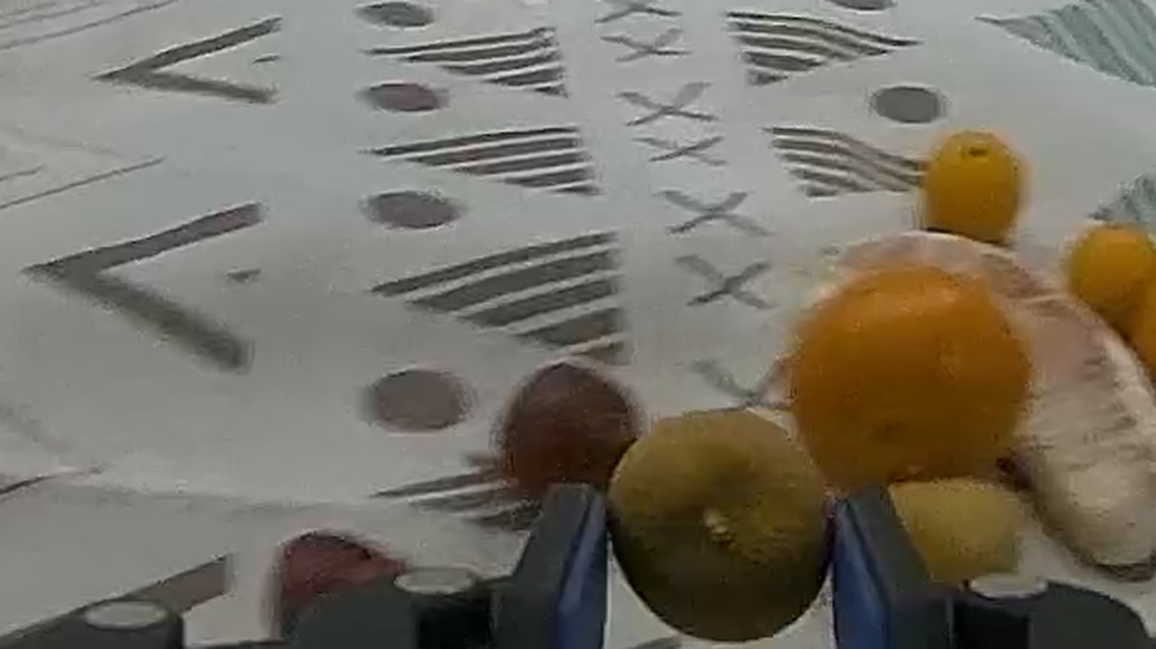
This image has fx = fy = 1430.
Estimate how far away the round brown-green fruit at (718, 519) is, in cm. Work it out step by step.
Physical size ≈ 2.4 cm
Opposite edges: (718, 410), (718, 642)
Size in the image = 642 − 410 = 232 px
Depth = focal length × physical size ÷ size in the image = 1430 × 2.4 ÷ 232 = 14.8 cm
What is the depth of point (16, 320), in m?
0.239
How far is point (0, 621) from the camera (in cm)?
18.9
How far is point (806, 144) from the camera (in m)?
0.338
